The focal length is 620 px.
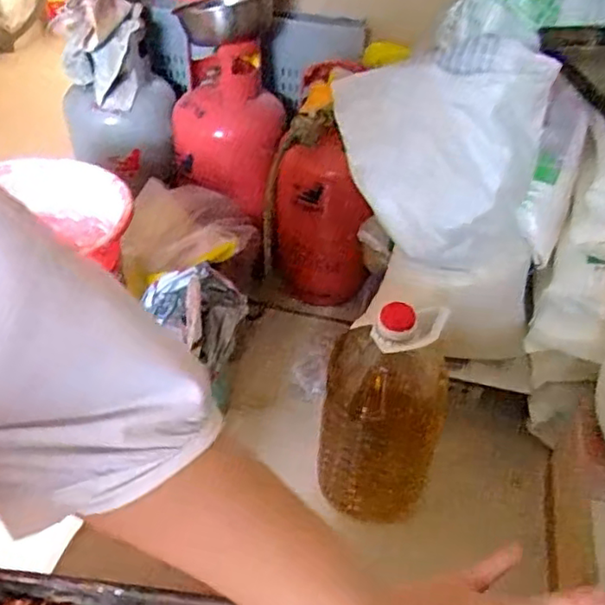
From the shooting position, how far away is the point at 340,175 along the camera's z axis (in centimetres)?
154.7

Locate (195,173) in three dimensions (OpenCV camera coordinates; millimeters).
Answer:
(-296, -359, 1733)

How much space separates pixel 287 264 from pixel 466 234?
589 millimetres

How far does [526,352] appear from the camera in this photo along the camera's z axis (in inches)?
54.58

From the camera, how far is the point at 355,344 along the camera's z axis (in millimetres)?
1269

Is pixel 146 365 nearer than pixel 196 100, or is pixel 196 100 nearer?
pixel 146 365

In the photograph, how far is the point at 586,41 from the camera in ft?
4.451

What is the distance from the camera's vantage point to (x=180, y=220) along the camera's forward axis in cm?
158.0

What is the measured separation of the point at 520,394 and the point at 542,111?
0.639 metres

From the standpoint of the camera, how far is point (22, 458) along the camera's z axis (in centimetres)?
26.0

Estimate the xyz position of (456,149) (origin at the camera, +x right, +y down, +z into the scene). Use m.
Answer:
(0.309, -0.305, 1.250)

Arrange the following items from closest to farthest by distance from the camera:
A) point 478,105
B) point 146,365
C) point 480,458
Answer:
1. point 146,365
2. point 478,105
3. point 480,458

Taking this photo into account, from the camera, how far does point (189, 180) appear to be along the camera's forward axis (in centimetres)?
173.7

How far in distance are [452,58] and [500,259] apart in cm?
41.3

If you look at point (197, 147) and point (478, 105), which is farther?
point (197, 147)

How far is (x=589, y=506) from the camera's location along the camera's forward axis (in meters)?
1.171

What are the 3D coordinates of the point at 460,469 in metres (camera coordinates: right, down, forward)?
(0.399, 0.424, 1.582)

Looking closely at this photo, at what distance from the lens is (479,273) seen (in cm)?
133.7

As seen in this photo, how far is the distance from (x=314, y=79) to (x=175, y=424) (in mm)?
1411

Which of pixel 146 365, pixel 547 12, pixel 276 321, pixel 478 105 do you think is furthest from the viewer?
pixel 276 321

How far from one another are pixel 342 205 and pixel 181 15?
62.5cm

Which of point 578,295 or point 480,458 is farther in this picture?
point 480,458

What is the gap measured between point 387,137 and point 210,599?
3.616 ft
